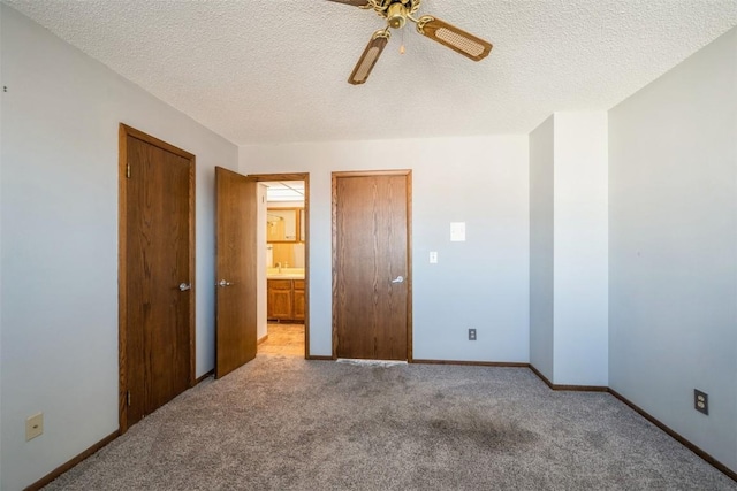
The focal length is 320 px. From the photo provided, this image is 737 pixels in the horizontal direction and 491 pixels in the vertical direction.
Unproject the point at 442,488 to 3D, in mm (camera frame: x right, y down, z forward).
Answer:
(388, 1270, 1694)

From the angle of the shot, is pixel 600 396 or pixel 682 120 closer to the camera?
pixel 682 120

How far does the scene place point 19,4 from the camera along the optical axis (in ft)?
5.16

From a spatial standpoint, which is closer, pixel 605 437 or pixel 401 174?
pixel 605 437

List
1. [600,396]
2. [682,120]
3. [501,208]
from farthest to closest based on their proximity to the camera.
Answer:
[501,208] > [600,396] > [682,120]

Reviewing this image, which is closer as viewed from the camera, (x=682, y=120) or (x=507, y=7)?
(x=507, y=7)

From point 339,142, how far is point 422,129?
93 cm

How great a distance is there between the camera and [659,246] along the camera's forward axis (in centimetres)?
222

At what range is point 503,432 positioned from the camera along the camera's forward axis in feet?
7.18

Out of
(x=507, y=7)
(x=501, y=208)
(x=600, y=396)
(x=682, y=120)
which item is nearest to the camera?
(x=507, y=7)

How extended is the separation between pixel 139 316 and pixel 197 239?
2.85 ft

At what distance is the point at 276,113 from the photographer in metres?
2.81

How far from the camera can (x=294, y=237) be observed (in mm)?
6203

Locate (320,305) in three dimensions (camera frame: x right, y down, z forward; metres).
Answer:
(-0.53, 0.67, 3.61)

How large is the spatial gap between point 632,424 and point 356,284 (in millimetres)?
2532

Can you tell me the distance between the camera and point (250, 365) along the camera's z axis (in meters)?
3.48

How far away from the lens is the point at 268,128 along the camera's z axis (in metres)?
3.18

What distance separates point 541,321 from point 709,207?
61.5 inches

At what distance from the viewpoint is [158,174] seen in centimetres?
255

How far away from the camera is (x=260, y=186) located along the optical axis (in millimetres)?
4273

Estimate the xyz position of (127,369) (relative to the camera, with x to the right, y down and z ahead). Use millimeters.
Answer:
(-1673, 862, 2248)

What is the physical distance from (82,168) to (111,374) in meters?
1.33

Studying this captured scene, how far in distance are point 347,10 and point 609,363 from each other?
3293 millimetres
